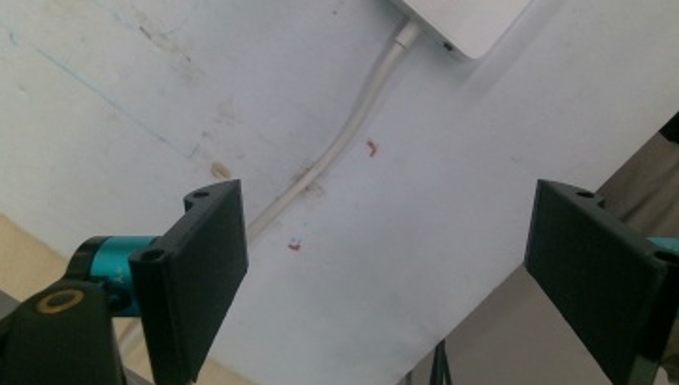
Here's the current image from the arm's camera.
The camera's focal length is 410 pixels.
Please compute the straight-line distance between point (668, 316) and point (496, 321). I need it in centimeters.
=> The Euclidean distance from point (668, 316) to point (496, 321) measures 108.2 centimeters.
Say which is nearer to the lens: point (349, 34) or point (131, 333).
=> Depth-wise, of point (349, 34) and point (131, 333), the nearer is point (349, 34).
camera to point (85, 155) distance pls
I need it in centimeters.
=> The camera is separated from point (85, 155) by 31.1 centimeters.
Need depth of point (568, 208) from the camera. I need it in centimeters.
=> In this image, the depth of point (568, 208) is roughly 9.2 centimeters.
Which would the camera see as farther away: point (496, 321) or point (668, 316)?
=> In this photo, of point (496, 321) and point (668, 316), the more distant one is point (496, 321).
Give me the depth of point (578, 219). I need it in centimeters.
=> Relative to the camera, point (578, 219) sits at a depth of 8.9 centimeters.
Find the distance between point (568, 208) and point (349, 34). I need it in centimeters.
=> The distance from point (568, 208) to point (349, 34) is 21.6 centimeters.
